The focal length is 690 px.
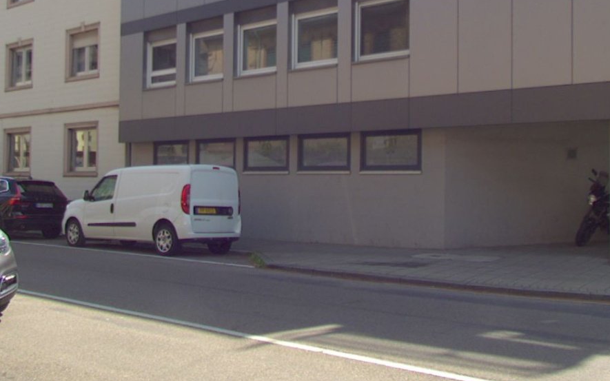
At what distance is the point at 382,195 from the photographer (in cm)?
1499

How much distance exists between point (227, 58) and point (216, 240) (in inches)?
209

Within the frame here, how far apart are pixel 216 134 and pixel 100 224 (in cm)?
394

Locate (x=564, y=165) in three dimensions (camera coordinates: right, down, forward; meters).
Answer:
(5.36, -0.50, 14.68)

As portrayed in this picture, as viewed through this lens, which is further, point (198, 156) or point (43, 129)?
point (43, 129)

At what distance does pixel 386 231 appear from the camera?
14897 mm

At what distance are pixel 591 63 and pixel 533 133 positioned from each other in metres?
2.75

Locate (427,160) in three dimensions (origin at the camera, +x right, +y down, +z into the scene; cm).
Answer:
(250, -60, 1433)

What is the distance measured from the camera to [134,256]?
14.2m

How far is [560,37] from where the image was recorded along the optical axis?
1228 centimetres

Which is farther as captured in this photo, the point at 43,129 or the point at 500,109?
the point at 43,129

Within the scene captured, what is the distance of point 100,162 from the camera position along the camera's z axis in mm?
20886

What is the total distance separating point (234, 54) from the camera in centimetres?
1701

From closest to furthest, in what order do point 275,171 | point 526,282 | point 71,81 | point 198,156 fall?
1. point 526,282
2. point 275,171
3. point 198,156
4. point 71,81

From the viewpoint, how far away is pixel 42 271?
10977mm

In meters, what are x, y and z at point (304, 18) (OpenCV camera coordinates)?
(-0.02, -3.88, 15.92)

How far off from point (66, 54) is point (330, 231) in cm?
1181

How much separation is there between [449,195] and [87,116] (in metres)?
12.4

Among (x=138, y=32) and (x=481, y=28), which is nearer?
(x=481, y=28)

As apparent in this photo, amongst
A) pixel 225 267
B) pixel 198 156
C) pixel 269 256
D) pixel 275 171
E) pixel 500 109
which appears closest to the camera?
pixel 225 267

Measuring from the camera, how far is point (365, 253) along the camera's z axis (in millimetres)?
14146

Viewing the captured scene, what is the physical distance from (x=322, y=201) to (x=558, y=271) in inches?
239

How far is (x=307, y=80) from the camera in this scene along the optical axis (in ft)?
50.9
